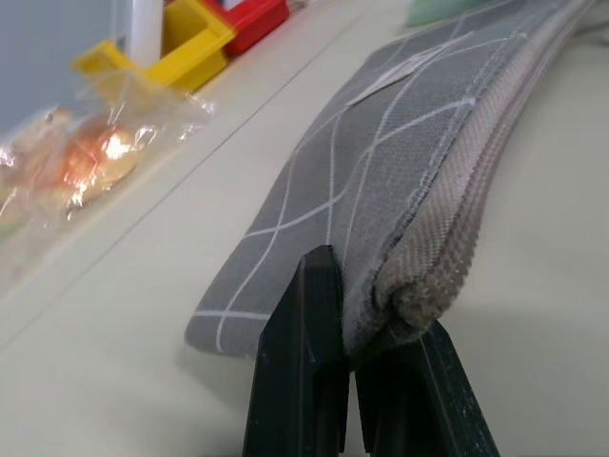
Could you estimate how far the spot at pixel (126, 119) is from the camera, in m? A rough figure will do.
~0.31 metres

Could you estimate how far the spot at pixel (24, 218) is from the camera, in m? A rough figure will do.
~0.30 metres

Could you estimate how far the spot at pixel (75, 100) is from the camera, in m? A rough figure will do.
~0.35 metres

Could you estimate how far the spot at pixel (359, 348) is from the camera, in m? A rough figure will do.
~0.06 metres

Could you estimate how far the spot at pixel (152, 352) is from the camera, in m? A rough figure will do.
~0.15 metres

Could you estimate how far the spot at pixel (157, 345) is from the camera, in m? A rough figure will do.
~0.15 metres

